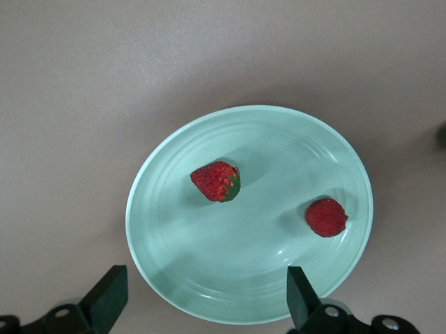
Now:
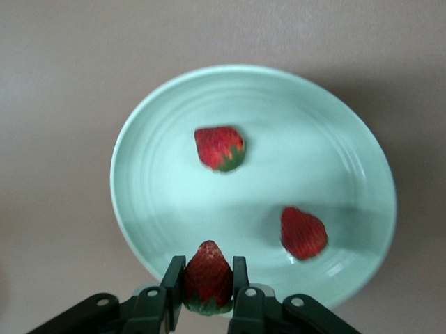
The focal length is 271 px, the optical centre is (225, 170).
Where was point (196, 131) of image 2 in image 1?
[191, 175]
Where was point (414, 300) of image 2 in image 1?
[405, 237]
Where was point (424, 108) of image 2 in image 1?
[355, 95]
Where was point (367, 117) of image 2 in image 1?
[319, 115]
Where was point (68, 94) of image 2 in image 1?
[54, 188]
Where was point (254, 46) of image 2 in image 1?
[214, 91]
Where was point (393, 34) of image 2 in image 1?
[314, 51]
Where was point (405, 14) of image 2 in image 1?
[316, 36]
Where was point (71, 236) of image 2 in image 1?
hidden
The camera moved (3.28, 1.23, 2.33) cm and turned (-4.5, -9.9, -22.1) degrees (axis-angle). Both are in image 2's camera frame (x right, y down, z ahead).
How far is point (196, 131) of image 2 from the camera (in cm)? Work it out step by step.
Match in image 1: (191, 175)
Lens distortion: small
Corrected for the turn = (191, 175) rotated by (4.5, 9.9, 22.1) degrees = (242, 150)
Disparity in x = 242 - 196 = 46 px
Pixels from centre = 242 - 225 = 17 px
Depth = (focal length * move right - pixels from centre * move ahead) / disparity = (271 * 3.28 - 17 * 2.33) / 46 = (888.88 - 39.61) / 46 = 849.27 / 46 = 18.5 cm
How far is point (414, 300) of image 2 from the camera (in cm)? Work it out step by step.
Match in image 1: (405, 237)
Lens distortion: small
Corrected for the turn = (405, 237) rotated by (4.5, 9.9, 22.1) degrees = (433, 301)
Disparity in x = 433 - 414 = 19 px
Pixels from centre = 433 - 225 = 208 px
Depth = (focal length * move right - pixels from centre * move ahead) / disparity = (271 * 3.28 - 208 * 2.33) / 19 = (888.88 - 484.64) / 19 = 404.24 / 19 = 21.3 cm
